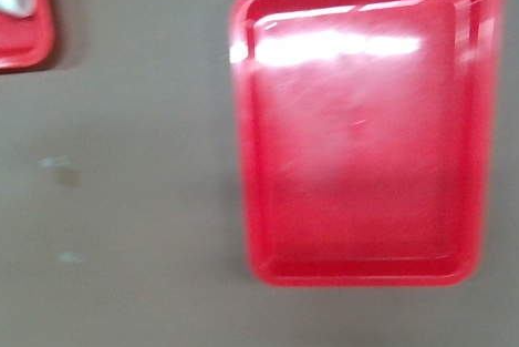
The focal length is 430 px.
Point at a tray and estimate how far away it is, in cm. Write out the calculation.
Pixel: (359, 135)
Edges: (238, 128), (491, 128)
Apparent size = 491 - 238 = 253 px
Real size ≈ 26.6 cm
Depth = focal length × real size / apparent size = 430 × 26.6 / 253 = 45.2 cm
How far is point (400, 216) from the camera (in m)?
0.505
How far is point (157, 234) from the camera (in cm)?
55.8
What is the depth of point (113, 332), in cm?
61.4
